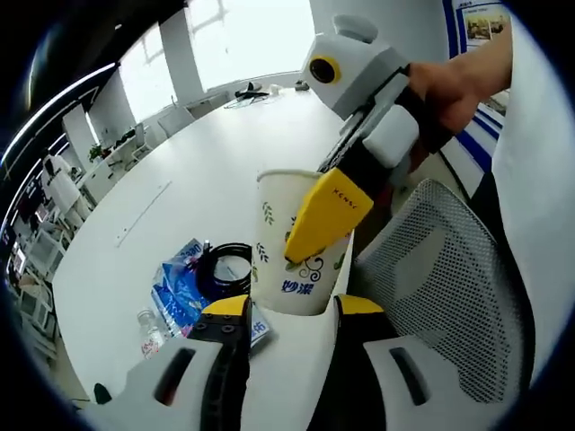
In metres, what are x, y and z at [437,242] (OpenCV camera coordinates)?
(0.136, 0.027, 0.139)

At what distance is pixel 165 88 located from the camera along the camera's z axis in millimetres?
2296

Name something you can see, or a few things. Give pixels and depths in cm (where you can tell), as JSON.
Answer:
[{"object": "clear plastic bottle", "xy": [148, 328]}, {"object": "blue packet", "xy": [180, 286], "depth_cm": 22.9}, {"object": "white table", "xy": [207, 180], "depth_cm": 48.9}, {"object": "coiled black cable", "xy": [224, 269]}]

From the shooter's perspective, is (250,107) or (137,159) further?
(137,159)

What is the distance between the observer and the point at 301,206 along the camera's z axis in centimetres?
9.5

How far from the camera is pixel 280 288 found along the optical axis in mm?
96

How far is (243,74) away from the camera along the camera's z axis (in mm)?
2028

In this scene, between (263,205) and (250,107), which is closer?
(263,205)

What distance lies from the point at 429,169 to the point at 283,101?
1604 mm

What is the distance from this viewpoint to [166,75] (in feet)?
6.89

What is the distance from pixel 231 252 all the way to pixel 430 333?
0.30m

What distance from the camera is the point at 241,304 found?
0.326ft

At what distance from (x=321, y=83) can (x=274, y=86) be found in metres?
1.61

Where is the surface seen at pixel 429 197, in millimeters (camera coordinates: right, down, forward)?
(133, -16, 150)

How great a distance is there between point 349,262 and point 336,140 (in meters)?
0.42

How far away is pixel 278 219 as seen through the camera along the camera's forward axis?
0.322 ft

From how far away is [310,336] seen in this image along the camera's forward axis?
0.20 meters

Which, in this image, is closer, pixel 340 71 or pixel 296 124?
pixel 340 71
